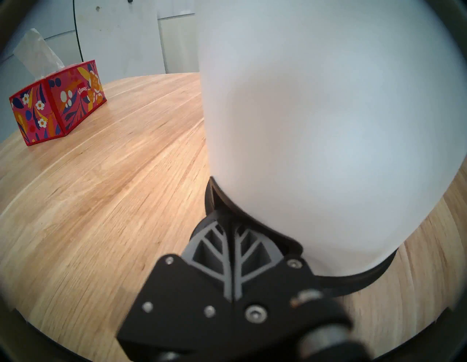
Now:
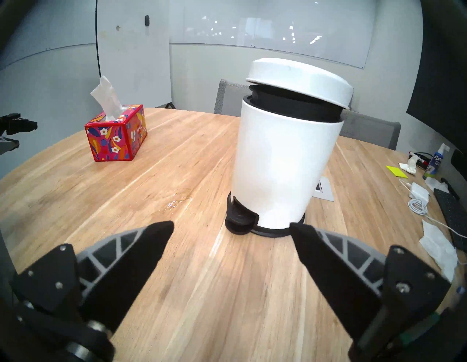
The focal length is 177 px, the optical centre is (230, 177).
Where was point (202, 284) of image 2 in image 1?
out of view
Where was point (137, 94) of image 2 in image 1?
[125, 75]
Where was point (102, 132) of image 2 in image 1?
[24, 100]
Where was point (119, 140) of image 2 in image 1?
[43, 107]
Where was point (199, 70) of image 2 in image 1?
[193, 43]
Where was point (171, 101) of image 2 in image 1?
hidden
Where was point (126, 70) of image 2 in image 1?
[111, 52]
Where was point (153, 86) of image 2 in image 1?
[144, 67]
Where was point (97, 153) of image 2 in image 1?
[26, 134]
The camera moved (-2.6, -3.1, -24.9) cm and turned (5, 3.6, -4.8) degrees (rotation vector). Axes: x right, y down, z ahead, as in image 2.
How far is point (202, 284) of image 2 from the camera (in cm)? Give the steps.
Same point in image 1: out of view, so can't triangulate
Depth by eye ≈ 25.9 cm
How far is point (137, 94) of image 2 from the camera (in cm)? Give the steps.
Same point in image 1: (125, 75)
Lens distortion: too large to triangulate
Depth by eye ≈ 208.2 cm
